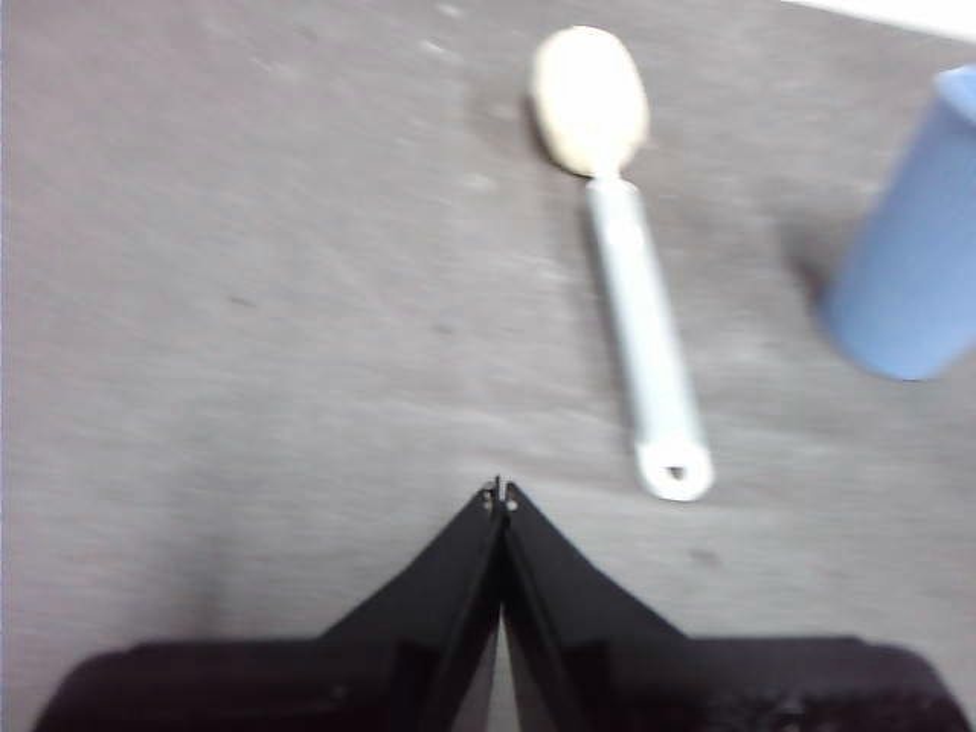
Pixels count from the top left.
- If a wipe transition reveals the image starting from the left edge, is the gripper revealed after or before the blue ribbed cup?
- Before
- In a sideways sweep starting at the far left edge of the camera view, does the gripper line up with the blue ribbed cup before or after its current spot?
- After
